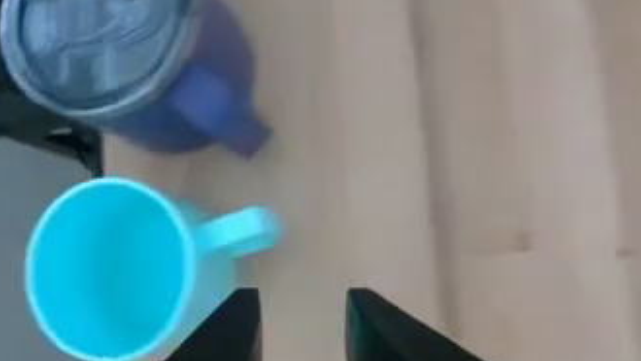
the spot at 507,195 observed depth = 38.3 centimetres.
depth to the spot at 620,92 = 38.2 centimetres.
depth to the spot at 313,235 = 35.2 centimetres.
